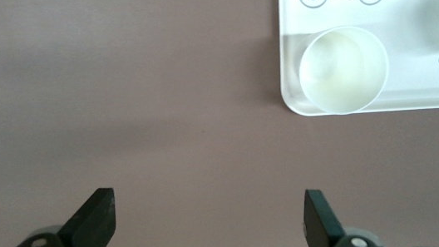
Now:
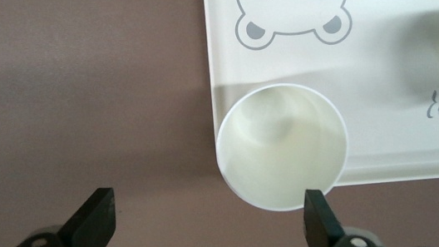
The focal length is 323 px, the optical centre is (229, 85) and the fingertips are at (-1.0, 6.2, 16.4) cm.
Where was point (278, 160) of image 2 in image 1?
[328, 91]
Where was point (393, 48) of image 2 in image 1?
[416, 9]
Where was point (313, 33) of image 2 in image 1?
out of view
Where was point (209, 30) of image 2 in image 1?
out of view
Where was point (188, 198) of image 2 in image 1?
[256, 121]
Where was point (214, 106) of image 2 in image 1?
[282, 51]
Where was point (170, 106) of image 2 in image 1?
[245, 51]
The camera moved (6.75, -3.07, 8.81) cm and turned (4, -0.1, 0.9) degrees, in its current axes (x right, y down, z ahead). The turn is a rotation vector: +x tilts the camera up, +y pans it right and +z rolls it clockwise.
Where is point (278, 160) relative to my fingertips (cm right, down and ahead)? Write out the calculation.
In image 1: (328, 91)
Lens distortion: small
With the camera's turn undone = (328, 91) rotated by (-4, 0.1, -0.9) degrees = (329, 112)
Disparity in x = 329 - 278 = 51 px
Pixels from centre = 329 - 229 = 100 px
Depth = (focal length * move right - pixels from centre * move ahead) / disparity = (323 * 6.75 - 100 * 8.81) / 51 = (2180.25 - 881) / 51 = 1299.25 / 51 = 25.5 cm
Right of the camera = (x - centre x) * depth / focal length = (278 - 229) * 25.5 / 323 = 3.9 cm
Down from the camera = (y - centre y) * depth / focal length = (160 - 85) * 25.5 / 323 = 5.9 cm
From the fingertips = (right, down, depth) - fingertips = (3.9, 5.9, 25.5) - (-1.0, 6.2, 16.4) = (4.9, -0.3, 9.1) cm
Between the fingers? no
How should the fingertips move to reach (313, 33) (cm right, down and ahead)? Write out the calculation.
In image 1: out of view, so can't triangulate
Depth ≈ 25.9 cm
Right of the camera = (x - centre x) * depth / focal length = (313 - 229) * 25.9 / 323 = 6.7 cm
Down from the camera = (y - centre y) * depth / focal length = (33 - 85) * 25.9 / 323 = -4.2 cm
From the fingertips = (right, down, depth) - fingertips = (6.7, -4.2, 25.9) - (-1.0, 6.2, 16.4) = (7.7, -10.4, 9.5) cm
Between the fingers? no
